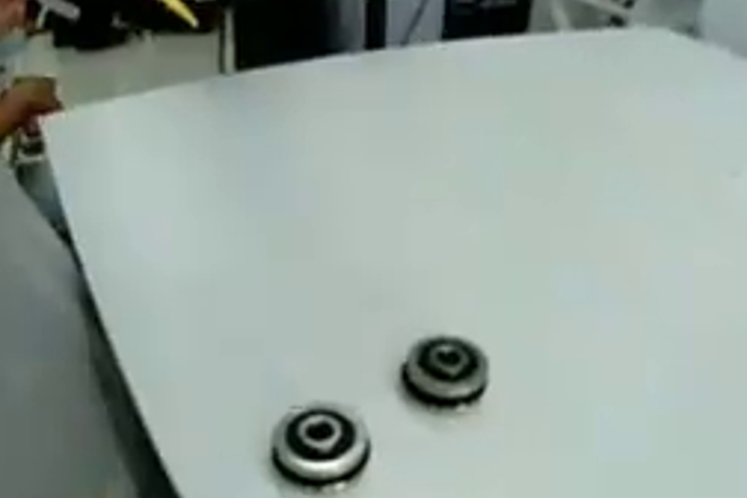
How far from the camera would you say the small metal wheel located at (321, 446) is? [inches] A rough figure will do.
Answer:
10 inches
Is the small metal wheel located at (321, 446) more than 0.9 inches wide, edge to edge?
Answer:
Yes
